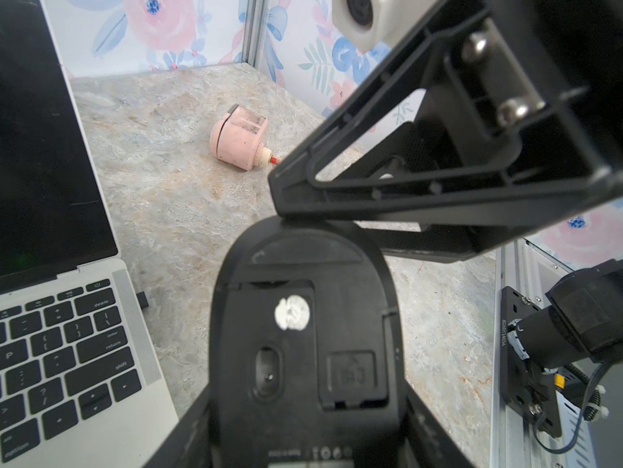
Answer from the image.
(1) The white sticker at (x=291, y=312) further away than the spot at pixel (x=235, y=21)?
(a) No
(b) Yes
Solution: a
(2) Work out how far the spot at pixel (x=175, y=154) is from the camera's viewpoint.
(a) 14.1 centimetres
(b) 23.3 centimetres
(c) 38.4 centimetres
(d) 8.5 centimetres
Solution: c
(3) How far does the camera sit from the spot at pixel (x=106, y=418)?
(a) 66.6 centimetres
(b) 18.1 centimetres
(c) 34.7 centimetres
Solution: b
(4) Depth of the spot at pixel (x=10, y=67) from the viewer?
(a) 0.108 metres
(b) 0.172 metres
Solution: b
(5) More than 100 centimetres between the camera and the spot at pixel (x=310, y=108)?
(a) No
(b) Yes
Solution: a
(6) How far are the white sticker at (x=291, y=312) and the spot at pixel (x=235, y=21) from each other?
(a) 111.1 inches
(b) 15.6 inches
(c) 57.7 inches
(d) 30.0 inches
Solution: d
